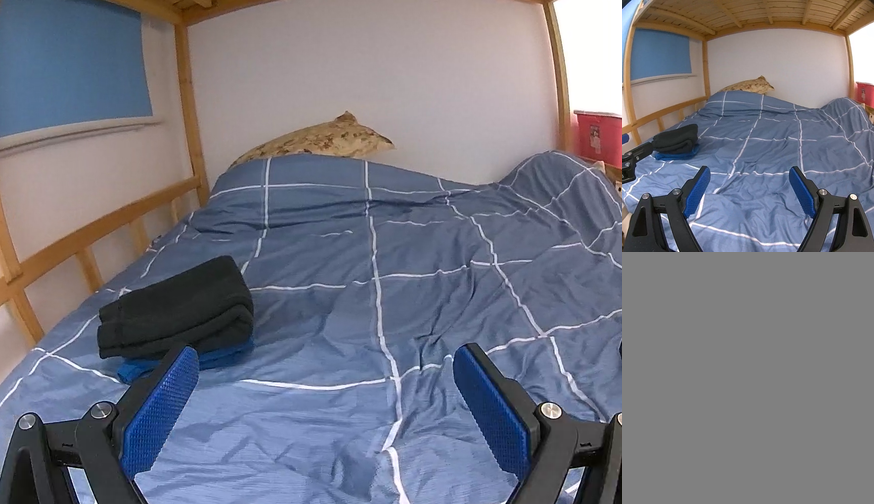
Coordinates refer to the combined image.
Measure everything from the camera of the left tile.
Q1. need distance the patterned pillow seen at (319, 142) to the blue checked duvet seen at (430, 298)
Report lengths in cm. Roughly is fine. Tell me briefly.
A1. I get 72 cm.

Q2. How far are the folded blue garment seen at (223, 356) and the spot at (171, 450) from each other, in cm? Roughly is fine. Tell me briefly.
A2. Estimated: 19 cm.

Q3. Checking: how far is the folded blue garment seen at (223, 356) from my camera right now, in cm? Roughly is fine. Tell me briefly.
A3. It's 46 cm away.

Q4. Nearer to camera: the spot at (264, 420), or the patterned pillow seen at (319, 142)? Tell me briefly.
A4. The spot at (264, 420), by the look of it.

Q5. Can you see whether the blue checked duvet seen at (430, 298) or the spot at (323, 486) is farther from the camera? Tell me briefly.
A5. That would be the blue checked duvet seen at (430, 298).

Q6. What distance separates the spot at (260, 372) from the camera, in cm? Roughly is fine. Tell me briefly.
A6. That's 43 cm.

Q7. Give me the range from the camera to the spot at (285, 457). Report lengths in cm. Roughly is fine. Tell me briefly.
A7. 28 cm or so.

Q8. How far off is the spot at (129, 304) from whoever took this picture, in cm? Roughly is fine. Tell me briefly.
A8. I'd estimate 46 cm.

